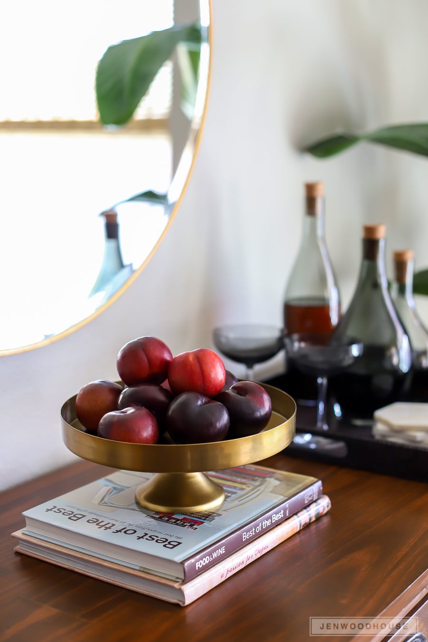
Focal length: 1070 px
For the log: distance between the gold pedestal bowl @ <182, 459> and the bottle filled with amber liquid @ <310, 289>?
A: 3.8 ft
B: 2.1 ft
-> B
Depth estimate for the pile of fruit, please.
A: 6.6 ft
B: 3.6 ft
-> B
Any idea how far the pile of fruit @ <172, 398> is from the green glass bottle @ <374, 336>?
A: 1.5 ft
B: 3.1 ft
-> A
Need depth of the bottle filled with amber liquid @ <310, 289> from the camera.
A: 10.3 ft
B: 5.4 ft
-> B
Is the separation between the spot at pixel <353, 6> and the camera under 4.5 ft?
A: Yes
B: No
-> B
